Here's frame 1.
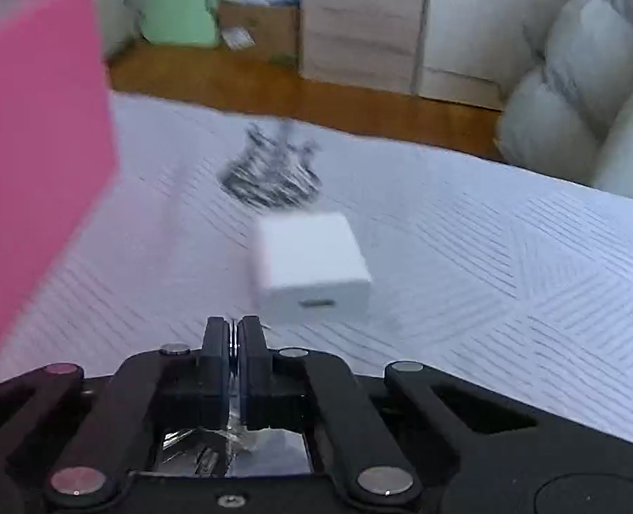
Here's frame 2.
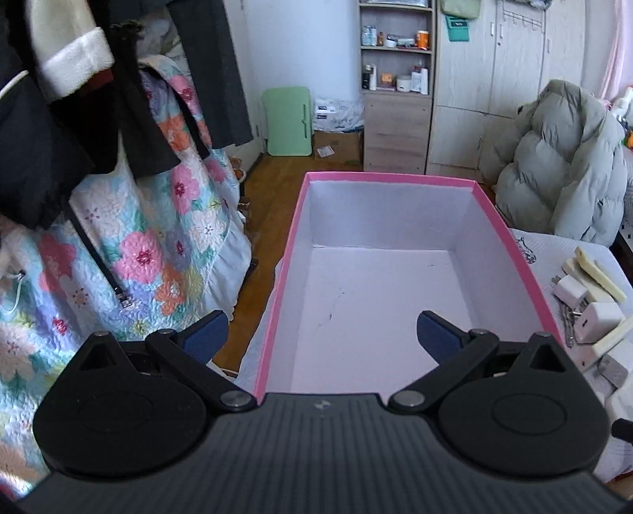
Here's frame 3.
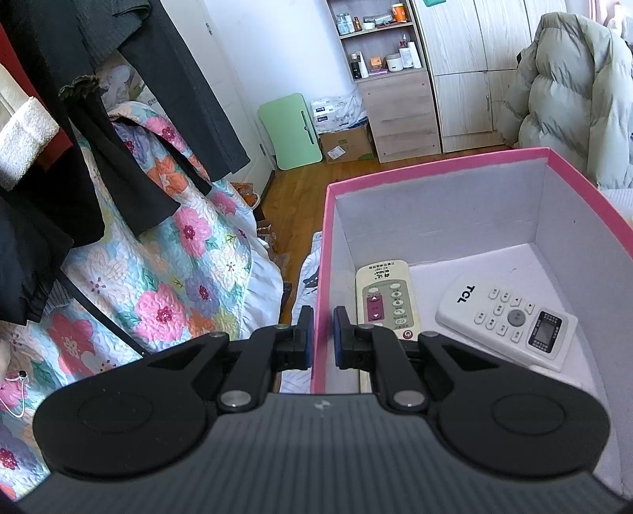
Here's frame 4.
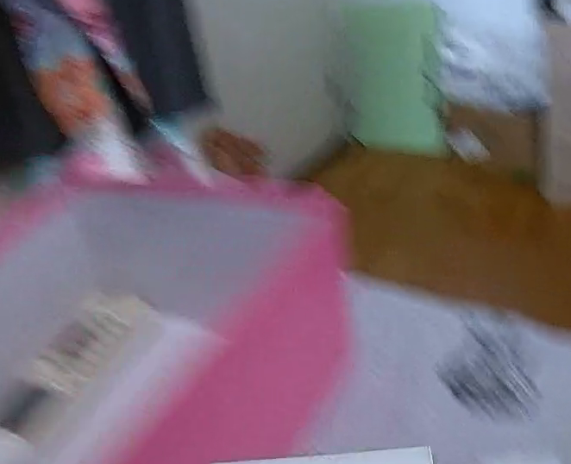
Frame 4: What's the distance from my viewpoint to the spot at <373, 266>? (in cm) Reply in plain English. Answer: I'd estimate 183.8 centimeters.
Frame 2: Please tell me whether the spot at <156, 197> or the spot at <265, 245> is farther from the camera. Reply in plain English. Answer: the spot at <265, 245>
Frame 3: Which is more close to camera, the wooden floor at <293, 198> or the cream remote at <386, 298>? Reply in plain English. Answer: The cream remote sits closer.
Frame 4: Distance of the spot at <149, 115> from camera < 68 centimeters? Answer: nope
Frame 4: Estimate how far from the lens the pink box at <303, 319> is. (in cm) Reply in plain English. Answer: Estimated at 31.4 centimeters.
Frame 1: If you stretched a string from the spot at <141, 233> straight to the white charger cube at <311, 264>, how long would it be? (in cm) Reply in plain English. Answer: Somewhere around 8.8 centimeters.
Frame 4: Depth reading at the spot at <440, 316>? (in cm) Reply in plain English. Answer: I'd estimate 40.7 centimeters.
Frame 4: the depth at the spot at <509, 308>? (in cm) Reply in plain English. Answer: I'd say 158.1 centimeters.
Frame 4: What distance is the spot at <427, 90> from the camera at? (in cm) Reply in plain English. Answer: The spot at <427, 90> sits about 240.6 centimeters away.
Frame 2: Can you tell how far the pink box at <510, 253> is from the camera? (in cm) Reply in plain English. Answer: Roughly 23.1 centimeters from the viewpoint.
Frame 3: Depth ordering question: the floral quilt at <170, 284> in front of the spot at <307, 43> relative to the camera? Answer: yep
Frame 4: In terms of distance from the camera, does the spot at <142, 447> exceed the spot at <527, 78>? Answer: nope
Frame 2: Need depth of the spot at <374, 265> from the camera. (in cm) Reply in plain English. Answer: About 36.7 centimeters.
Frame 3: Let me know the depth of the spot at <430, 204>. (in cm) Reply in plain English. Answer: That's 24.0 centimeters.
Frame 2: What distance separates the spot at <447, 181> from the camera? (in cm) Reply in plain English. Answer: About 31.4 centimeters from the camera.
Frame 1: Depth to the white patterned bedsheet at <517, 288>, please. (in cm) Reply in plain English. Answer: The depth is 22.4 centimeters.
